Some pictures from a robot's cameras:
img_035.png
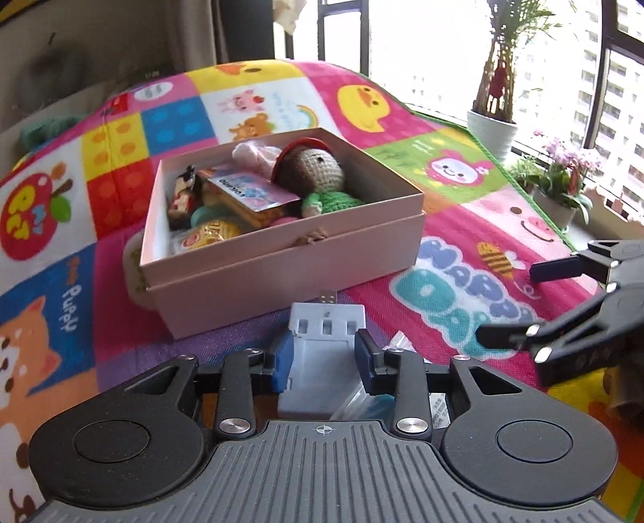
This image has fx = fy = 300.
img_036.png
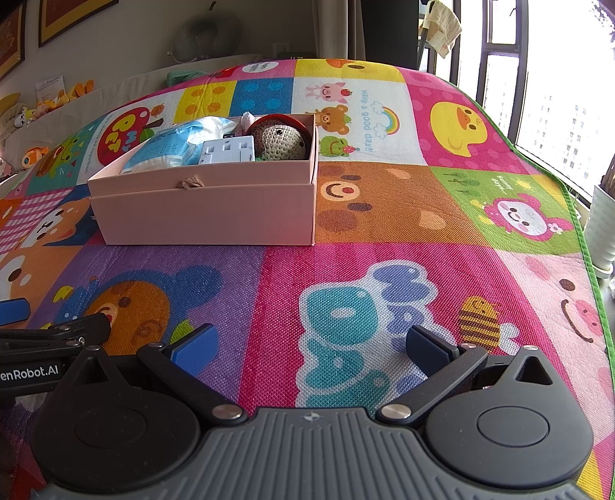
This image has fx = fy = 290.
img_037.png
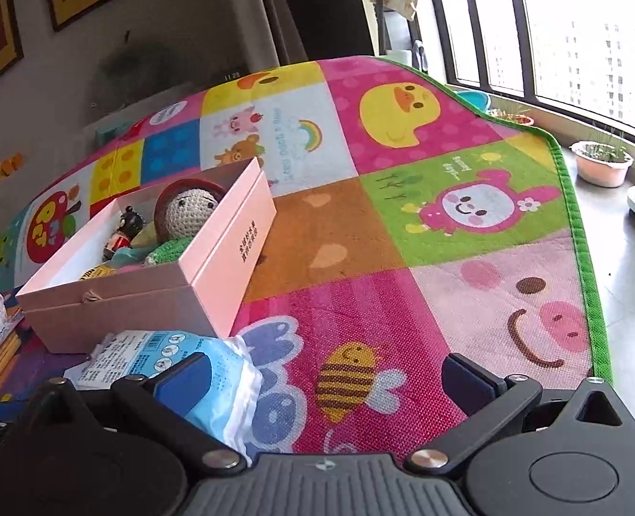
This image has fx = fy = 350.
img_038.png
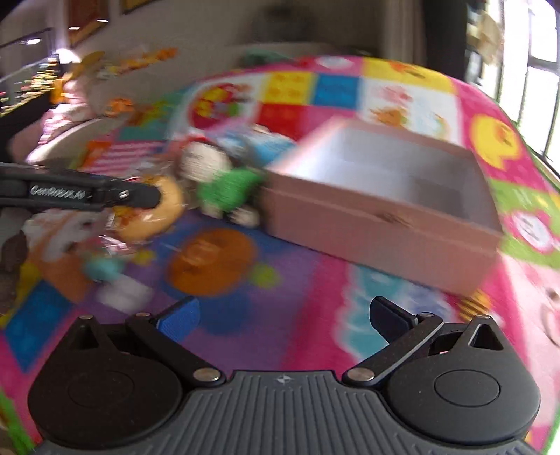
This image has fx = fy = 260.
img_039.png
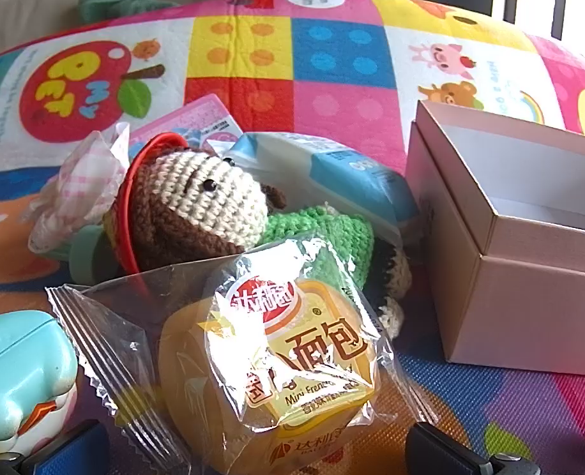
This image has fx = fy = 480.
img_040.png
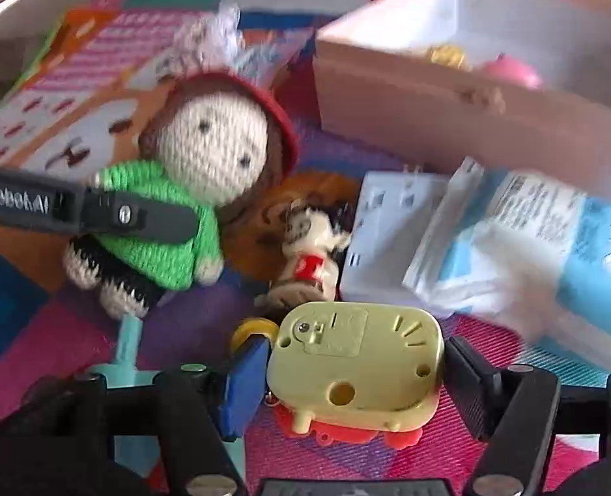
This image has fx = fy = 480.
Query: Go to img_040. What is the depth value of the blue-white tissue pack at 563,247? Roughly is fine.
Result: It's about 157 mm away.
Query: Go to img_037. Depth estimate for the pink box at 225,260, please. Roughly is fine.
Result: The depth is 243 mm.
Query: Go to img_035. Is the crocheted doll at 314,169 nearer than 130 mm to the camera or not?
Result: no
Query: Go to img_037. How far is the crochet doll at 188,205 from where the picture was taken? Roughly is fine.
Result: 291 mm, roughly.
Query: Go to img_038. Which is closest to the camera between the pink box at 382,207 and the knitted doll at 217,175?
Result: The pink box, it seems.
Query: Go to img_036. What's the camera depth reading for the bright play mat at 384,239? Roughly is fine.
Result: About 229 mm.
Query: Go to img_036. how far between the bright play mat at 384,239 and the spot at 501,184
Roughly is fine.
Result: Best guess: 255 mm.
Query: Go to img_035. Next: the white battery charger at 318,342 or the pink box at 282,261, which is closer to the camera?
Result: The white battery charger is in front.
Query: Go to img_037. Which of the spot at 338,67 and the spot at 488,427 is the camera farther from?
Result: the spot at 338,67
